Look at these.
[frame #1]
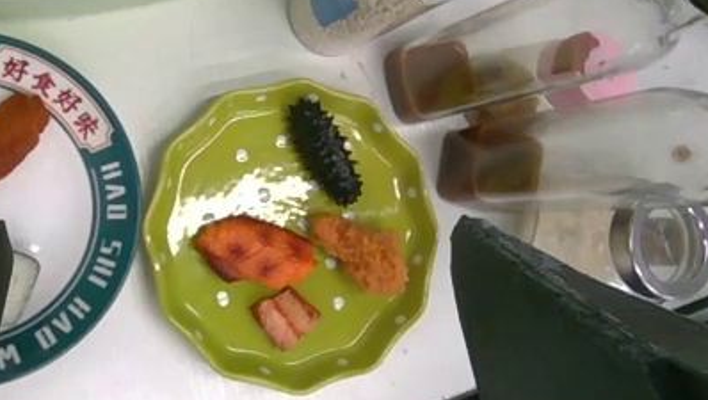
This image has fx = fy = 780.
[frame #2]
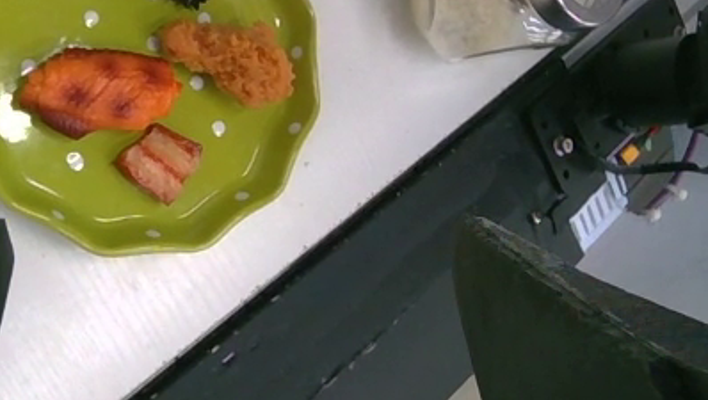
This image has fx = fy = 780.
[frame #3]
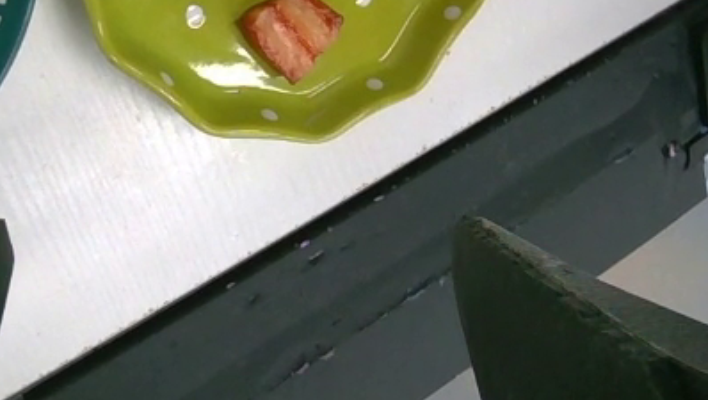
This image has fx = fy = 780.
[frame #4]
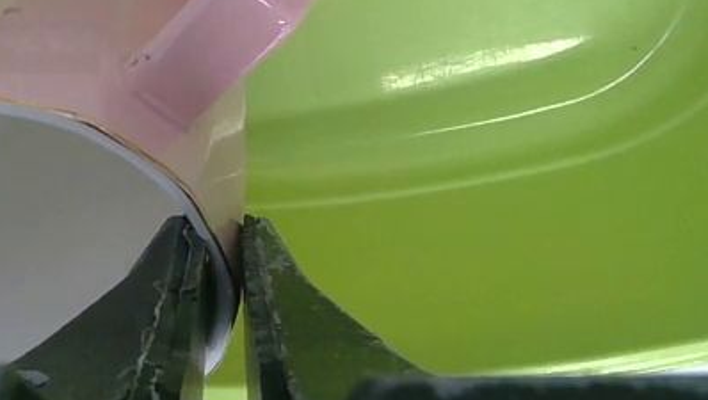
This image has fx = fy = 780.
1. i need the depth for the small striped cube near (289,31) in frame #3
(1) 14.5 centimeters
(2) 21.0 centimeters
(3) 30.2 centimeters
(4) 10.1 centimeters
(3) 30.2 centimeters
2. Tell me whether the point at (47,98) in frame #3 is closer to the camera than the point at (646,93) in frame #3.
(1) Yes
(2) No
(1) Yes
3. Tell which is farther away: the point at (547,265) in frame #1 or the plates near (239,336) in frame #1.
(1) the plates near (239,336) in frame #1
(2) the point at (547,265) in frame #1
(1) the plates near (239,336) in frame #1
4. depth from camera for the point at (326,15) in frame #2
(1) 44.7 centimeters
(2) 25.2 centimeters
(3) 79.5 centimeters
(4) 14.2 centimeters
(1) 44.7 centimeters
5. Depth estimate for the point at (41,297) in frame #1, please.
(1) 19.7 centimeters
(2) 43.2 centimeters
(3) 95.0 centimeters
(2) 43.2 centimeters
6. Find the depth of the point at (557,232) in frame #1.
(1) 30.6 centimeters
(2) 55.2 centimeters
(2) 55.2 centimeters
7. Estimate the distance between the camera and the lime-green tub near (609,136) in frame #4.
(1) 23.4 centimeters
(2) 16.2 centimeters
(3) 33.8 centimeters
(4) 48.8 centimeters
(1) 23.4 centimeters
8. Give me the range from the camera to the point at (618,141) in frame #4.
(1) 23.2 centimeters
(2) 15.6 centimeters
(1) 23.2 centimeters
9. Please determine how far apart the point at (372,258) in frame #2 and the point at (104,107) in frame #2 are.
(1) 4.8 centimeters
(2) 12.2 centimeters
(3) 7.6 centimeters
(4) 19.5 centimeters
(4) 19.5 centimeters
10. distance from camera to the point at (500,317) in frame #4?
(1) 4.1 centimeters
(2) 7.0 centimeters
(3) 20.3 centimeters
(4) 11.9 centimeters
(3) 20.3 centimeters
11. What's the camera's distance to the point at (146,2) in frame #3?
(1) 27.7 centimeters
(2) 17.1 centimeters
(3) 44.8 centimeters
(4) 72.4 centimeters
(1) 27.7 centimeters
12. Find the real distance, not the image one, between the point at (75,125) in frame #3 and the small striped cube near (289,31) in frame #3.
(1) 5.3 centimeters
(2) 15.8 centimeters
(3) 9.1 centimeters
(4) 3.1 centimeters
(3) 9.1 centimeters
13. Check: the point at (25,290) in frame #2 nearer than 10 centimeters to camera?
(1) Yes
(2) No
(2) No
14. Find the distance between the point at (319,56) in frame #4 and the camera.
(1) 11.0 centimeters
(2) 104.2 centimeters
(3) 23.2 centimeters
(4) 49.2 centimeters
(3) 23.2 centimeters
